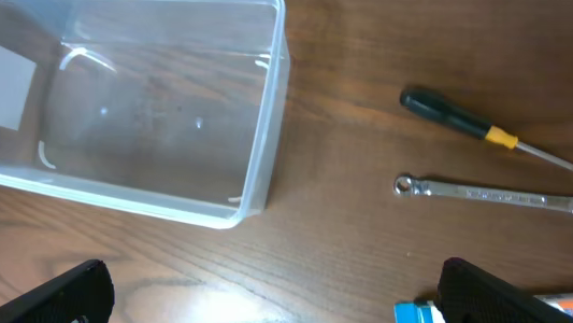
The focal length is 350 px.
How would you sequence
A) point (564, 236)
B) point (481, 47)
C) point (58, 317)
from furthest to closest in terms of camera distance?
point (481, 47)
point (564, 236)
point (58, 317)

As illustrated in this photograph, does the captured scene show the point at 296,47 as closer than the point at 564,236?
No

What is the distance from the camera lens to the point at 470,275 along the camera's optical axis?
8.3 cm

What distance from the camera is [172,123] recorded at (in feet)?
1.20

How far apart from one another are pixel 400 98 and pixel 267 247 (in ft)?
0.60

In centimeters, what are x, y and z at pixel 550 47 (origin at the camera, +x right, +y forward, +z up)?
(22.9, 31.2, 9.8)

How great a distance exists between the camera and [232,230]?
0.34 meters

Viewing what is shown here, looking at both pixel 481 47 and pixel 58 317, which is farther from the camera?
pixel 481 47

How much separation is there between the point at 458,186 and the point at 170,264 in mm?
277

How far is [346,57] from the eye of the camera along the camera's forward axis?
34.4 cm

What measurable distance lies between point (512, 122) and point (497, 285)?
0.28m

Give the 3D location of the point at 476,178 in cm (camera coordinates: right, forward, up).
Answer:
(16.2, 30.5, -1.4)

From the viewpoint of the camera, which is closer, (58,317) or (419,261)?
(58,317)

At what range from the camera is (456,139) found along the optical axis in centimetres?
31.3

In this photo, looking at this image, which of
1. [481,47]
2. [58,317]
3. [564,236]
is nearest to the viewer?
[58,317]

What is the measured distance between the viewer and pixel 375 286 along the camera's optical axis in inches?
12.00

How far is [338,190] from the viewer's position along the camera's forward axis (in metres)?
0.33

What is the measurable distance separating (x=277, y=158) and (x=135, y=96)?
0.18 metres

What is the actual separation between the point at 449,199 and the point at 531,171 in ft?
0.22

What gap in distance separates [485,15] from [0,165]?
0.51 meters

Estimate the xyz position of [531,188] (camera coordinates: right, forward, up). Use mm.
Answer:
(202, 296, -23)

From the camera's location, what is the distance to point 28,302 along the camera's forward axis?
0.07m

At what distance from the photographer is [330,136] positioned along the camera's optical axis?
0.33 m
